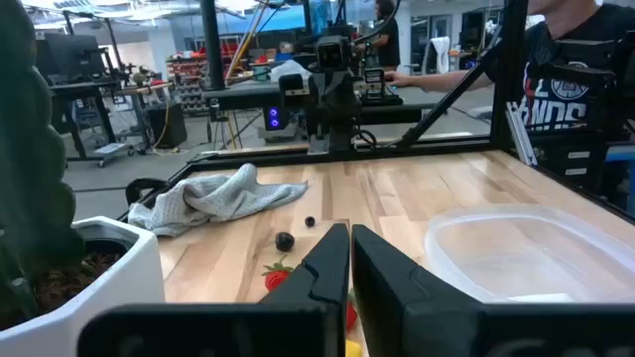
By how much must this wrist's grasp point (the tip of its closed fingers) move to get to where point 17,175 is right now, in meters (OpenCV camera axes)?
(-0.165, -0.022, 0.053)

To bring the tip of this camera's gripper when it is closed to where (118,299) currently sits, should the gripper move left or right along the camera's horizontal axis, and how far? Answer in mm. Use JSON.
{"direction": "left", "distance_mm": 120}

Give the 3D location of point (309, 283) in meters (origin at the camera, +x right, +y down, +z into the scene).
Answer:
(-0.002, 0.021, 0.065)

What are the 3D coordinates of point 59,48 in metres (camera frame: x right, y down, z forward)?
(-2.719, -1.389, 3.305)

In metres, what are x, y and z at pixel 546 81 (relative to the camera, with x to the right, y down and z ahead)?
(0.539, -0.238, 0.758)

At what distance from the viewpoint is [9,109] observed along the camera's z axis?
15.6 cm

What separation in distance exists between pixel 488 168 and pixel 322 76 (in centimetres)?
38.3

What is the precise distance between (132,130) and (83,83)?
753mm

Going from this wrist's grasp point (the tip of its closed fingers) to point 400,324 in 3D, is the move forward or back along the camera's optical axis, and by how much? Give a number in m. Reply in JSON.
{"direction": "back", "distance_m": 0.051}

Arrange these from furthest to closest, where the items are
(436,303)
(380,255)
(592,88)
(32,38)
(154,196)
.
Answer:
(592,88)
(154,196)
(32,38)
(380,255)
(436,303)

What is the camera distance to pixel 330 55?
55.1 cm

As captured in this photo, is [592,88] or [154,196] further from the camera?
[592,88]

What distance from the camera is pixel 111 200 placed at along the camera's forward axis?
267.0cm

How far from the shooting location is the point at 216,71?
1115mm

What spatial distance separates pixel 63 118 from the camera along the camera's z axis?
351.7cm

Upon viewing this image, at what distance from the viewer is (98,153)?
3521mm

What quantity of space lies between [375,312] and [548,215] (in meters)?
0.489

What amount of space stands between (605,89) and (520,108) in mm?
209

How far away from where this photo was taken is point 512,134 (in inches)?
28.03

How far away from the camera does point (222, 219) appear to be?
523 mm

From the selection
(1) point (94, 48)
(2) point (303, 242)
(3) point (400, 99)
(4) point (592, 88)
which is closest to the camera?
(2) point (303, 242)

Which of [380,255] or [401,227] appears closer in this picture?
[380,255]

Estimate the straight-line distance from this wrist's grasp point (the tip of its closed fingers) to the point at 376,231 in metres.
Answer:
0.364

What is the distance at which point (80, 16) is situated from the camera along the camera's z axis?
3766 millimetres

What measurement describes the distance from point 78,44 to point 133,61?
78.0 centimetres

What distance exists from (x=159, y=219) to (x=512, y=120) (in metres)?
0.732

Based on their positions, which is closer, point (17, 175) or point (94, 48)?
point (17, 175)
